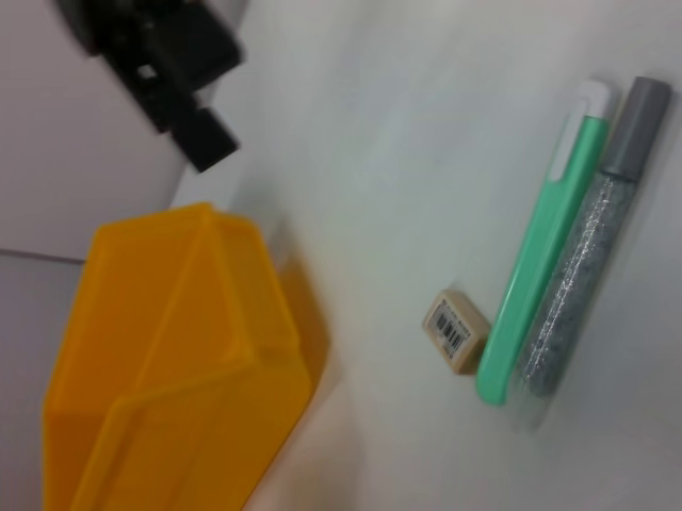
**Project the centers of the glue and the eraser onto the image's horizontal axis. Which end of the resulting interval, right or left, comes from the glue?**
right

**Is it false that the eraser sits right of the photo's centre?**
no

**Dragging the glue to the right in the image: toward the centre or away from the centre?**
away from the centre

